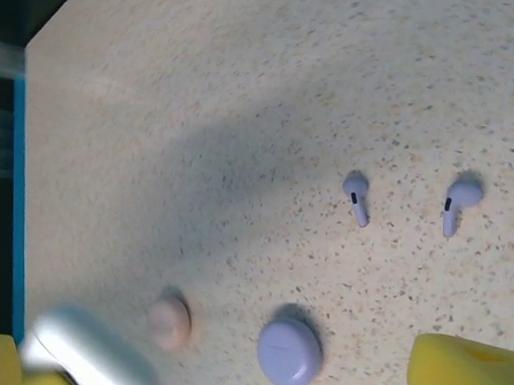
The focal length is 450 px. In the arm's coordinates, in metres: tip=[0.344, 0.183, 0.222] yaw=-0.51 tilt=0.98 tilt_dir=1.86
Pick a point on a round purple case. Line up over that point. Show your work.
Round purple case: pixel (288, 352)
Going straight down, the gripper lands at: (506, 296)
Gap right in the image: about -0.128 m
Gap up in the image: about -0.041 m
Image right, in the arm's axes = (cos(yaw), sin(yaw)) = (cos(-0.51), sin(-0.51)) = (0.873, -0.488)
Image up, in the arm's axes = (-sin(yaw), cos(yaw)) = (0.488, 0.873)
Move = gap right * image right + gap up * image up = -0.128 * (0.873, -0.488) + (-0.041) * (0.488, 0.873) = (-0.132, 0.027) m
Target = tip + move = (0.344, 0.183) + (-0.132, 0.027) = (0.212, 0.210) m
Length of the move = sqrt((-0.132)^2 + 0.027^2) = 0.135 m
Lined up before the move (within 0.02 m)? 0.135 >= 0.02, so no
